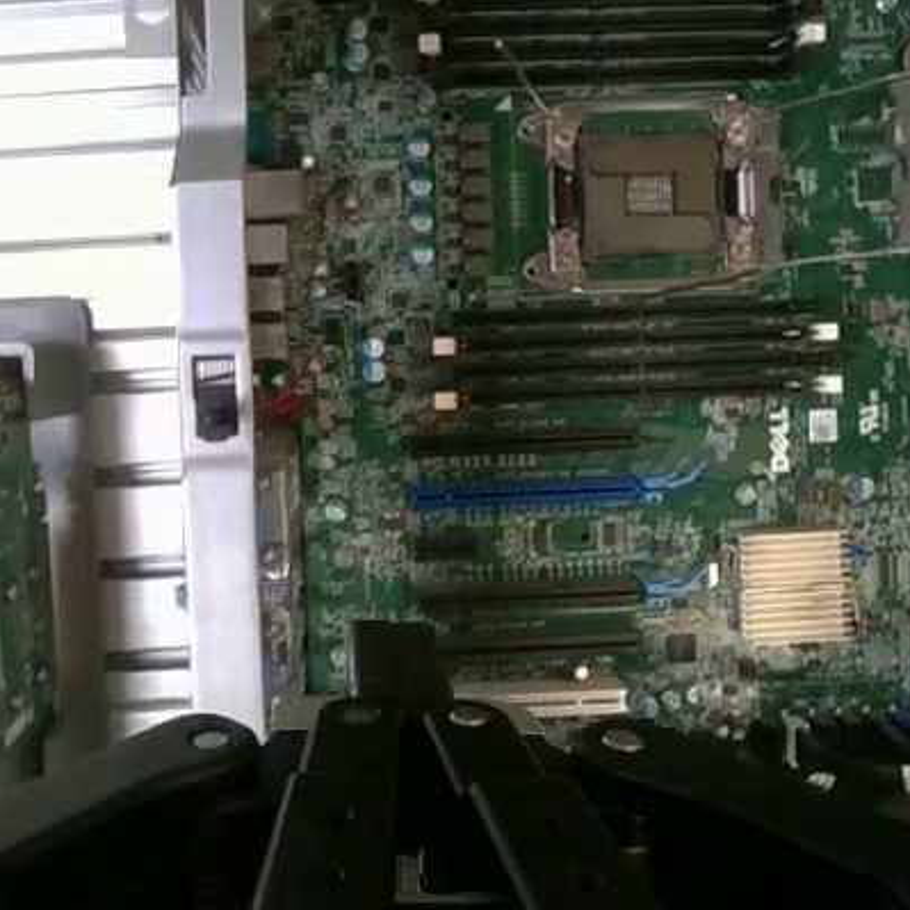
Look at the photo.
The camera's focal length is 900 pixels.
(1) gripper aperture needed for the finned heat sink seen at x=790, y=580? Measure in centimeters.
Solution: 4.5 centimeters
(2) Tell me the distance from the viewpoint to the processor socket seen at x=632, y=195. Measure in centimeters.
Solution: 35.6 centimeters
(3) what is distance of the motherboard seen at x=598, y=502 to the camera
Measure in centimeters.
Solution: 36.0 centimeters
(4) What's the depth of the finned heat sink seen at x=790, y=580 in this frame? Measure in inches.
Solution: 13.8 inches
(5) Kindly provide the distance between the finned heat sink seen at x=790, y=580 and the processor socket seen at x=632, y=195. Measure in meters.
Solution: 0.164 meters
